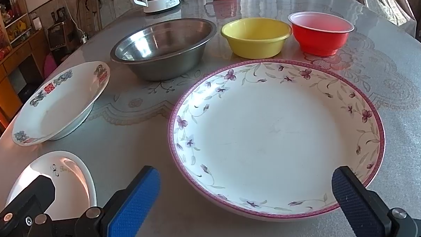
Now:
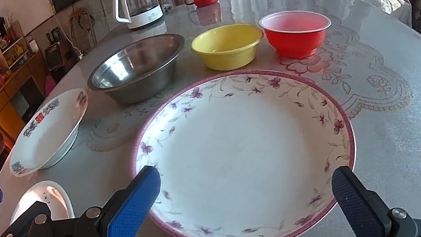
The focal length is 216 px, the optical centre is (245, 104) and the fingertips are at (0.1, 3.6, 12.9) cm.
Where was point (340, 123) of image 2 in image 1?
[368, 113]
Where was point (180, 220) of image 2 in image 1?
[224, 193]
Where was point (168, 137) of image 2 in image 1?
[202, 114]
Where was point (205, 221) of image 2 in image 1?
[249, 194]
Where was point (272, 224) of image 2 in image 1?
[316, 197]
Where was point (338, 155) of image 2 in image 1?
[367, 140]
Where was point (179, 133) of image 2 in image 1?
[213, 111]
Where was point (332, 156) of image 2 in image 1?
[362, 141]
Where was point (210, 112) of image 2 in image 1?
[244, 94]
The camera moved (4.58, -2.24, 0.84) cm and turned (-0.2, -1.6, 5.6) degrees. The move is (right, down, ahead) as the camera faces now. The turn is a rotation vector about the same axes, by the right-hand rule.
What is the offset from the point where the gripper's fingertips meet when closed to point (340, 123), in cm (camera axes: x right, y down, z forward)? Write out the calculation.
In image 1: (368, 113)
Lens distortion: too large to triangulate
Depth ≈ 18.9 cm
Right of the camera ≈ 8.9 cm
Down from the camera ≈ 1.8 cm
From the fingertips = (right, down, depth) - fingertips = (8.9, 1.8, 18.9) - (0.1, 3.6, 12.9) = (8.8, -1.8, 6.0) cm
Would closing now pinch that exact spot? no
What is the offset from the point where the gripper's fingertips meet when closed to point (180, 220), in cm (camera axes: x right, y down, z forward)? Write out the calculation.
In image 1: (224, 193)
Lens distortion: too large to triangulate
Depth ≈ 14.8 cm
Right of the camera ≈ -5.2 cm
Down from the camera ≈ 9.2 cm
From the fingertips = (right, down, depth) - fingertips = (-5.2, 9.2, 14.8) - (0.1, 3.6, 12.9) = (-5.3, 5.6, 1.9) cm
Would closing now pinch that exact spot? no
